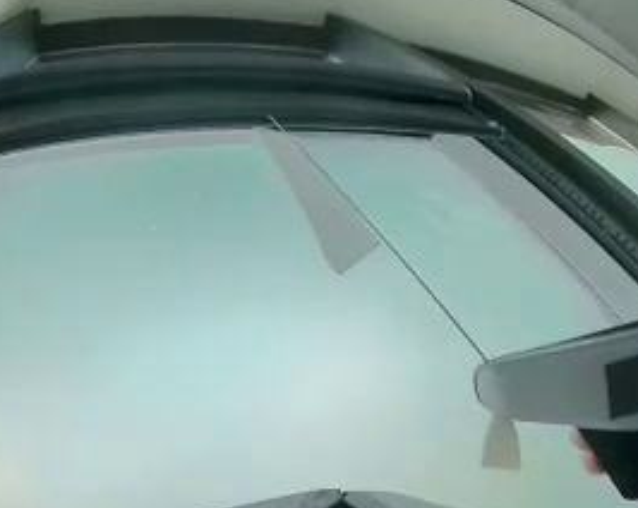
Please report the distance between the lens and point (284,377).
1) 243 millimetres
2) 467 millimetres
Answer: 1
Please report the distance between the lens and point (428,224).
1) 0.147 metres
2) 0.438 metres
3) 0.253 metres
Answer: 2
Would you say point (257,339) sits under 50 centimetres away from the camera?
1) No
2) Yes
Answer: 2
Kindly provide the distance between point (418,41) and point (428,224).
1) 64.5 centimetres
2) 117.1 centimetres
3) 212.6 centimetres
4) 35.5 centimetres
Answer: 2
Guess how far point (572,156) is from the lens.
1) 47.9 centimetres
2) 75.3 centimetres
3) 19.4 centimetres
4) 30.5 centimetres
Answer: 1
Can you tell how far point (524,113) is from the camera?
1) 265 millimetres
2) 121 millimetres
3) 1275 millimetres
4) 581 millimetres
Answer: 4
